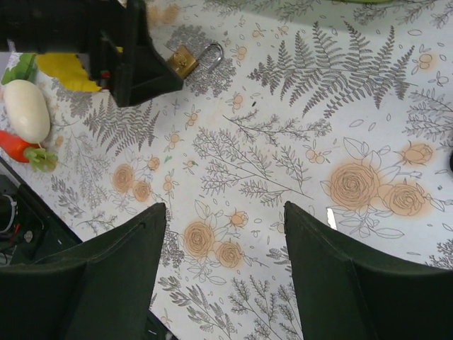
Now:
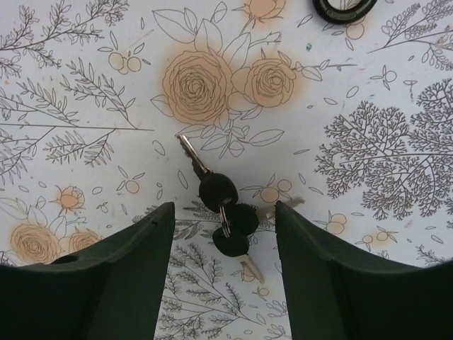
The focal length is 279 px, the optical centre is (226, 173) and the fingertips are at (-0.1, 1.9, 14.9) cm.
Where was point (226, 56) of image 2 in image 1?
[380, 174]
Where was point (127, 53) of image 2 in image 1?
[319, 152]
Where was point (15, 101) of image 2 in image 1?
[242, 154]
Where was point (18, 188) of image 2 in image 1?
[212, 200]
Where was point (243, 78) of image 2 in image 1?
[386, 190]
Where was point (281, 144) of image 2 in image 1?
[399, 242]
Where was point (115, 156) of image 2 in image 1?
[280, 204]
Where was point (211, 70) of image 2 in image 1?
[366, 178]
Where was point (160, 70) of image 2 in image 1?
[334, 167]
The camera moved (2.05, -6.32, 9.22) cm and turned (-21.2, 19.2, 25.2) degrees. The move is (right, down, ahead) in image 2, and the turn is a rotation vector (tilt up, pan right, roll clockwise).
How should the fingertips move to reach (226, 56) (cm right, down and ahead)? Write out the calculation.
Match in image 1: (380, 174)
Lens distortion: small
With the camera's turn undone = (380, 174) rotated by (21.2, -19.2, -25.2) degrees = (249, 27)
Shift in y = 27 - 56 = -29 px
Pixels from centre = 27 - 173 = -146 px
Depth = (focal length × move down - pixels from centre × move ahead) / shift = (279 × (-6.32) - (-146) × 9.22) / (-29) = (-1763.28 - (-1346.12)) / (-29) = -417.16 / (-29) = 14.4 cm
Right of the camera = (x - centre x) × depth / focal length = (226 - 226) × 14.4 / 279 = 0.0 cm
Down from the camera = (y - centre y) × depth / focal length = (56 - 173) × 14.4 / 279 = -6.0 cm
From the fingertips = (right, down, depth) - fingertips = (0.0, -6.0, 14.4) - (-0.1, 1.9, 14.9) = (0.1, -7.9, -0.5) cm
Between the fingers? no
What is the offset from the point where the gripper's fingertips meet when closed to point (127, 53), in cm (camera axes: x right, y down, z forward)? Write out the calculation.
Match in image 1: (319, 152)
Lens distortion: small
With the camera's turn undone = (319, 152) rotated by (21.2, -19.2, -25.2) degrees = (186, 25)
Shift in x = 186 - 127 = 59 px
Pixels from centre = 186 - 226 = -40 px
Depth = (focal length × move right - pixels from centre × move ahead) / shift = (279 × 2.05 - (-40) × 9.22) / 59 = (571.95 - (-368.8)) / 59 = 940.75 / 59 = 15.9 cm
Right of the camera = (x - centre x) × depth / focal length = (127 - 226) × 15.9 / 279 = -5.6 cm
Down from the camera = (y - centre y) × depth / focal length = (53 - 173) × 15.9 / 279 = -6.8 cm
From the fingertips = (right, down, depth) - fingertips = (-5.6, -6.8, 15.9) - (-0.1, 1.9, 14.9) = (-5.5, -8.7, 1.0) cm
Between the fingers? no
